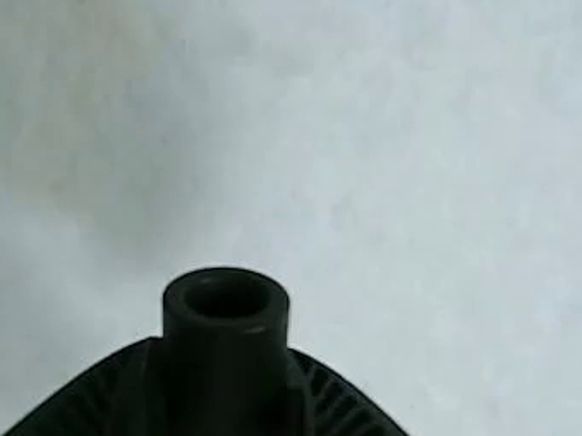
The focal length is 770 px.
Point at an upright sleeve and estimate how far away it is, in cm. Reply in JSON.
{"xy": [227, 335], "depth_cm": 11.1}
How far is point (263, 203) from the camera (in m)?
0.159
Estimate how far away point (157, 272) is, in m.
0.158
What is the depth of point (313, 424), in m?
0.108
